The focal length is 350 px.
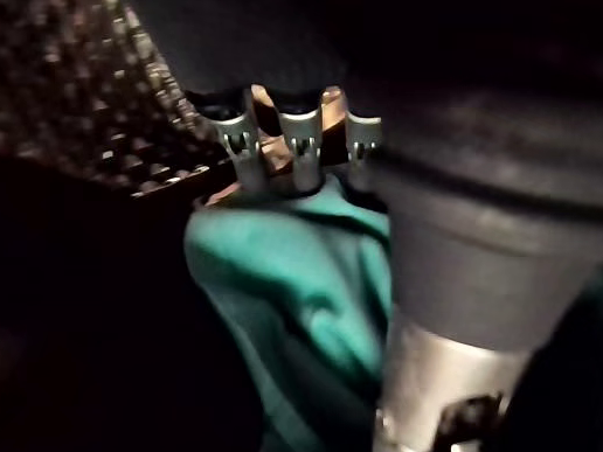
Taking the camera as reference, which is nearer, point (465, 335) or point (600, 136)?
point (600, 136)

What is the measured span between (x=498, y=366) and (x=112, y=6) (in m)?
0.183

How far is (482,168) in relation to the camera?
1.75 inches

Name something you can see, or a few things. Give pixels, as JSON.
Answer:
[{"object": "dark perforated wall", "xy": [59, 85]}, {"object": "teal garment", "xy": [303, 307]}]

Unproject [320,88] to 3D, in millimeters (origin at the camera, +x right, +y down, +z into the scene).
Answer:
(4, -25, 66)

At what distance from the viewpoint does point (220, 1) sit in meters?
0.069

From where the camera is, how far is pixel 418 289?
0.197 feet

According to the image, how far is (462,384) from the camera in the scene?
0.215ft

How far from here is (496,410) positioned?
2.73 inches

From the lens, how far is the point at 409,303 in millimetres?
64

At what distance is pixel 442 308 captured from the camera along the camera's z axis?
0.192 feet

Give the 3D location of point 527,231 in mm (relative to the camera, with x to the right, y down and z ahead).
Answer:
(30, 1, 44)

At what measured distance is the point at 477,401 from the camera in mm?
68

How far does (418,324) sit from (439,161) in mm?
32

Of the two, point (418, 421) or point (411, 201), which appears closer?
point (411, 201)

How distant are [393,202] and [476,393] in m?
0.045

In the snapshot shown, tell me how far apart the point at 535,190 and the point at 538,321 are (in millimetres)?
27
